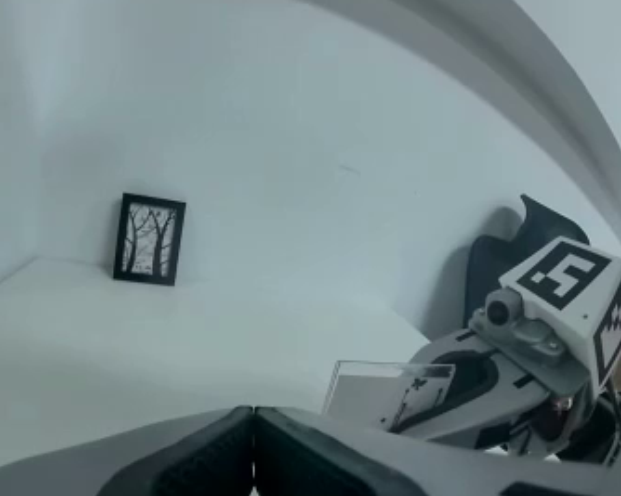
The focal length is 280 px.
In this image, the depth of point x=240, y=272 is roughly 53.3 centimetres.
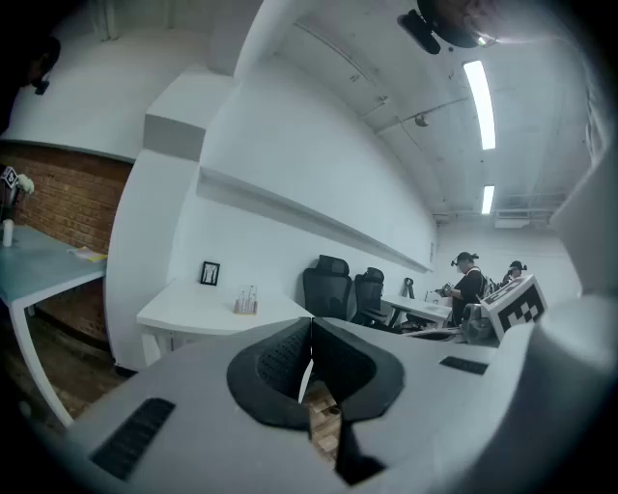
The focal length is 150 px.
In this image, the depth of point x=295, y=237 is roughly 127.1 centimetres.
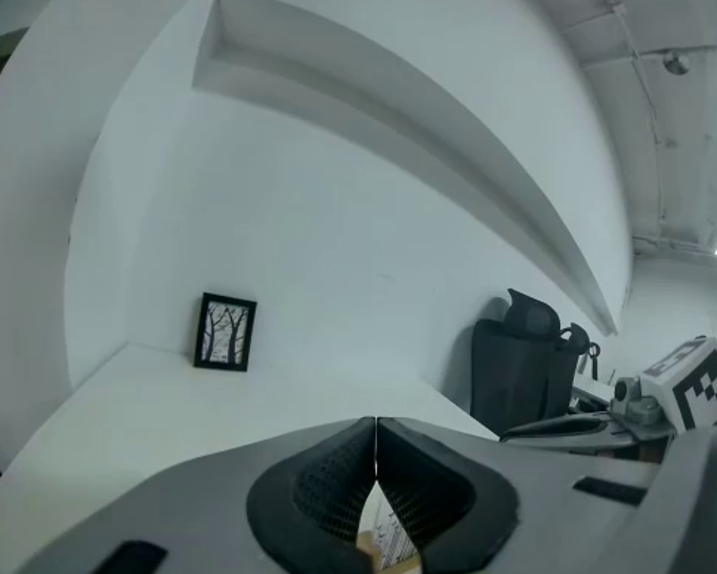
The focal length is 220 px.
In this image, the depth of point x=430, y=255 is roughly 63.6 centimetres.
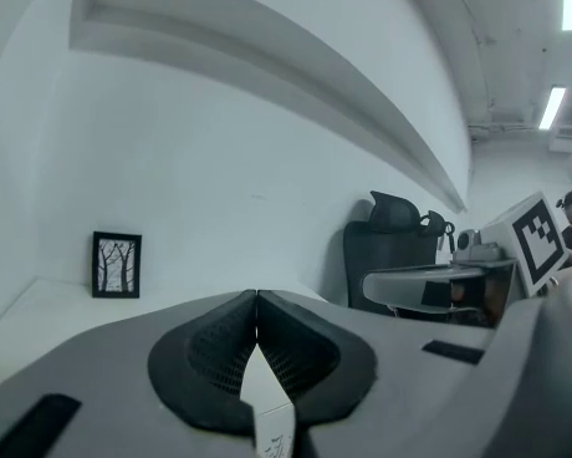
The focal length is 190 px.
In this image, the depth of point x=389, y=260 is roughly 86.4 centimetres.
